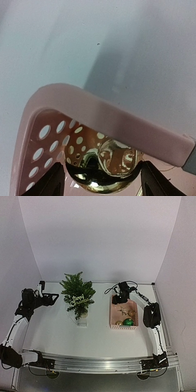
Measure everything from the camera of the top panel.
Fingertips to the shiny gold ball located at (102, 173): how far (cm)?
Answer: 1.4 centimetres, roughly.
